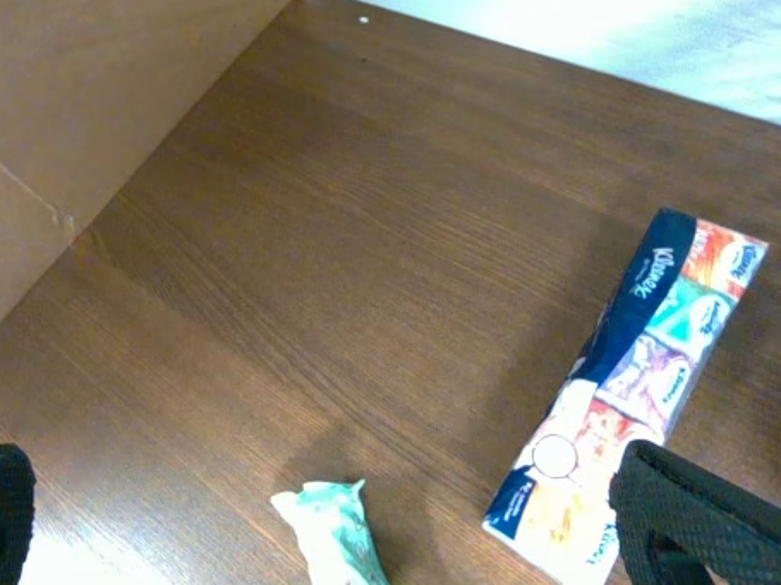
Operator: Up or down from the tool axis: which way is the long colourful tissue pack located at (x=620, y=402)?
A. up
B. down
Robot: B
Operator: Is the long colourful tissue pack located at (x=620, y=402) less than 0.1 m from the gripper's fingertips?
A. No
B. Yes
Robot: A
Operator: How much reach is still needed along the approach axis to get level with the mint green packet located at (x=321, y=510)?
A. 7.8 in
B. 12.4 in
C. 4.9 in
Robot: A
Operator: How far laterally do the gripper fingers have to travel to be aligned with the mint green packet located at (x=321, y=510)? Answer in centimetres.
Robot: left by 1.5 cm
